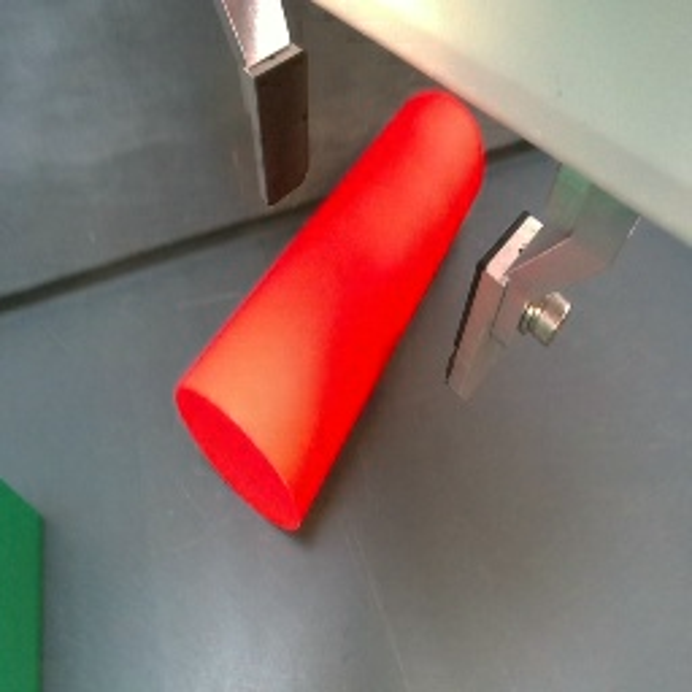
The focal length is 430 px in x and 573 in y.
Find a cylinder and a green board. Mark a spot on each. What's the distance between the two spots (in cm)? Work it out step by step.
Cylinder: at (274, 398), depth ≈ 11.9 cm
Green board: at (20, 528), depth ≈ 13.4 cm
Offset across the image ≈ 8.9 cm
Depth offset = 13.4 - 11.9 = 1.5 cm
Total distance = √(offset across the image² + depth offset²) = √(8.9² + 1.5²) = 9.0 cm
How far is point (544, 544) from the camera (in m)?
0.146
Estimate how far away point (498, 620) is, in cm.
13.5
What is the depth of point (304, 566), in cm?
14.2
